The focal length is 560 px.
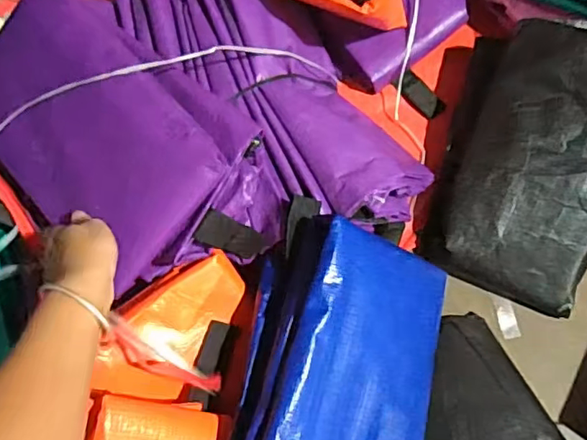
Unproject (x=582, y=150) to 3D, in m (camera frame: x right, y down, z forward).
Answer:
(0.320, -0.078, 0.615)

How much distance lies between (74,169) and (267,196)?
7.27 inches

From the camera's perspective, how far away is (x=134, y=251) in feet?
1.75

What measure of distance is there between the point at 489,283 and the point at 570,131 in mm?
192

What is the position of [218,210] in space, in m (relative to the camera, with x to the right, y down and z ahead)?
(-0.069, -0.010, 0.518)

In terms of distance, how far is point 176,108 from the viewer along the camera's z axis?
0.51m

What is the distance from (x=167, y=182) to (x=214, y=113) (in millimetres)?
83

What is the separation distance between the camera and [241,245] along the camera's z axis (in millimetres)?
538

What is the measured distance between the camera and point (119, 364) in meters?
0.50

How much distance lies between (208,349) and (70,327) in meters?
0.17

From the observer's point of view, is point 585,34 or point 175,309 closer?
point 175,309

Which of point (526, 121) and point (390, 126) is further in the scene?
point (390, 126)

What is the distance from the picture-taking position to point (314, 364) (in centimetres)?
46.3

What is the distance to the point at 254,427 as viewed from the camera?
0.46 meters

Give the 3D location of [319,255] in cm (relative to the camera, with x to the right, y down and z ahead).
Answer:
(2.3, 3.0, 49.1)

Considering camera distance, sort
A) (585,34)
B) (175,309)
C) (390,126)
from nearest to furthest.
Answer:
(175,309) < (585,34) < (390,126)

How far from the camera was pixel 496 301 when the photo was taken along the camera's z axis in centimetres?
64.5

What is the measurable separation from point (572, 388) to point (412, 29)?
461 mm

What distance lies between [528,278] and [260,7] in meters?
0.41

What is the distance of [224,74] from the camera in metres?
0.60

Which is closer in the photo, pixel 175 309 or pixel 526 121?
pixel 175 309

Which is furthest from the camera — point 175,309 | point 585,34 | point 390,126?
point 390,126

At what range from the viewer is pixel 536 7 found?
0.73m
